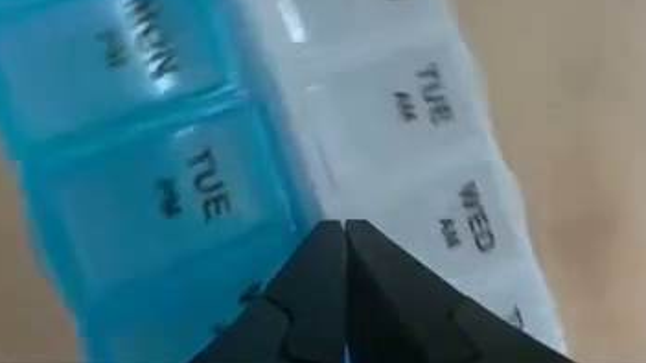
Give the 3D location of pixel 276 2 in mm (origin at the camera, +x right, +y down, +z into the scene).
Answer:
(-9, -35, 115)

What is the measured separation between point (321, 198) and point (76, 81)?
0.162 ft

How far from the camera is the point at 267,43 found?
0.375 feet

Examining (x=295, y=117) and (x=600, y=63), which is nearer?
(x=295, y=117)

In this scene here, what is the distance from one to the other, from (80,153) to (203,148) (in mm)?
22

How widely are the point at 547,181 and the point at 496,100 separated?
2.6 cm

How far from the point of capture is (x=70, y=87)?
0.10m

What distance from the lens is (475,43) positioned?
146 millimetres

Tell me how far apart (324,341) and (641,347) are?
5.53 inches

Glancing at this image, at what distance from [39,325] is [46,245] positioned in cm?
1.6

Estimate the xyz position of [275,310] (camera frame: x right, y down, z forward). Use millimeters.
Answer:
(-6, 15, 72)

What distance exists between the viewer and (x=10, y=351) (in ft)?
0.36

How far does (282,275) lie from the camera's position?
82mm

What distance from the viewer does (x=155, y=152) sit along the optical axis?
107mm

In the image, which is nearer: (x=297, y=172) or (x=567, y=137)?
(x=297, y=172)

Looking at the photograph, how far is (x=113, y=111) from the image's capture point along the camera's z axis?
0.10 m

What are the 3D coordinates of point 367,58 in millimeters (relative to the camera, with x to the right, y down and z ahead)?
(9, -25, 121)

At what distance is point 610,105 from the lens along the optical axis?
0.16 metres

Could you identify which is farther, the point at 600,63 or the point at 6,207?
the point at 600,63

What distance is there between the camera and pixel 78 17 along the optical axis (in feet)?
0.33

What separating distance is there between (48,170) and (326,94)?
54 millimetres
